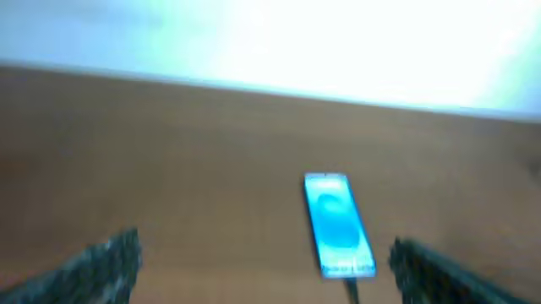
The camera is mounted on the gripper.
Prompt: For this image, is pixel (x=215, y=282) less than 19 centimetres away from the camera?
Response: No

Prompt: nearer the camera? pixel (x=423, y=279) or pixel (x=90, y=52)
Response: Pixel (x=423, y=279)

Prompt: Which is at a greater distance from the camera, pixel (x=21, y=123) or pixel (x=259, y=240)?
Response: Pixel (x=21, y=123)

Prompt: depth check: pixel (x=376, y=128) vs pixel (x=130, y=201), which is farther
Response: Pixel (x=376, y=128)

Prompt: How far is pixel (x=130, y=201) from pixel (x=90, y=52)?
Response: Approx. 39.1 centimetres

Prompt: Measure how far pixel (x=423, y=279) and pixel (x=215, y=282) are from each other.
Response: Approx. 28.5 centimetres

